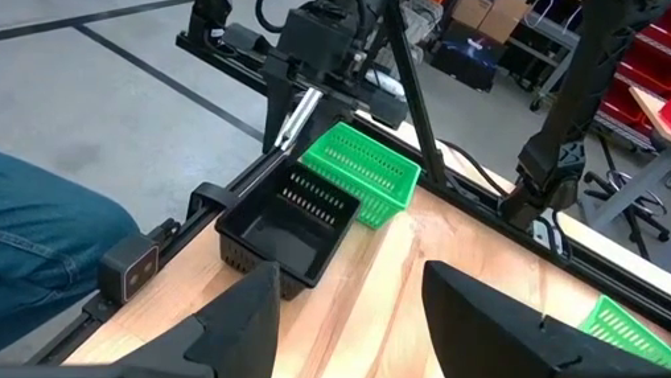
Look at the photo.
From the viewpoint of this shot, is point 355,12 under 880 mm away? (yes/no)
yes
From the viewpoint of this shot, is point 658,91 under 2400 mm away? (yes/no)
no
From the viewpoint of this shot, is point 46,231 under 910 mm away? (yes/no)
yes
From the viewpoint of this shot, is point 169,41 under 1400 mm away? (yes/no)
no
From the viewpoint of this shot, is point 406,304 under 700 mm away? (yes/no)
yes
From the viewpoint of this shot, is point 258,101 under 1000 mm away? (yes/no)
no
